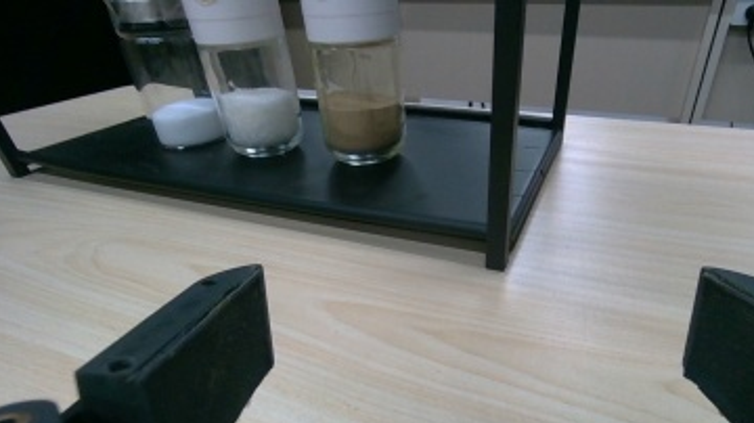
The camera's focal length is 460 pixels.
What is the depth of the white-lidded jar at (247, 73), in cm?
31.2
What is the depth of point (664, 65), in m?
1.40
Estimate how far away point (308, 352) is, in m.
0.19
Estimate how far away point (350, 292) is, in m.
0.22
